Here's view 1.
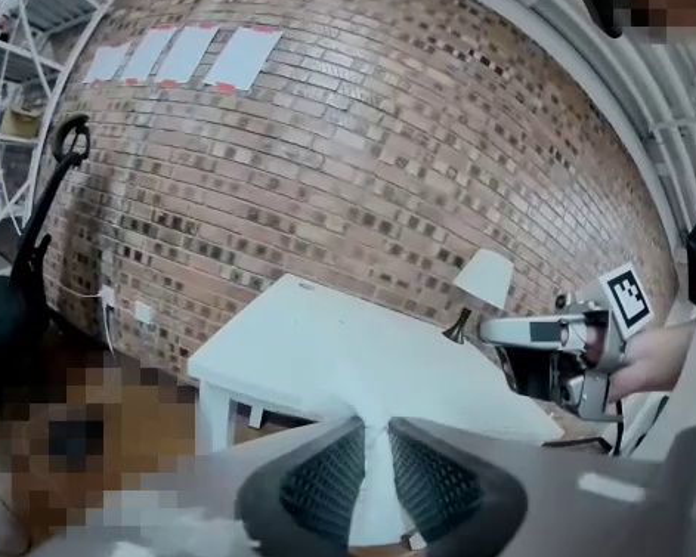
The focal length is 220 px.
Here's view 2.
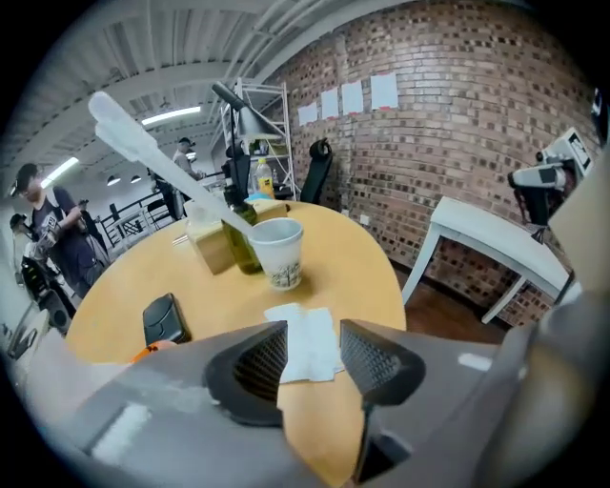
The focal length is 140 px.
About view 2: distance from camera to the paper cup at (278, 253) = 18.1 centimetres
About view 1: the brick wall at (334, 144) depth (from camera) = 76.8 centimetres
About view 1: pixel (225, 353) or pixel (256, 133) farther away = pixel (256, 133)
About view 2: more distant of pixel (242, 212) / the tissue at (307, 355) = pixel (242, 212)
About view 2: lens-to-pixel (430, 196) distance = 83.8 centimetres
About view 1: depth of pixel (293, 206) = 80.3 centimetres
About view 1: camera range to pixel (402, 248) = 84.5 centimetres
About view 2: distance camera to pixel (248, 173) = 145.2 centimetres
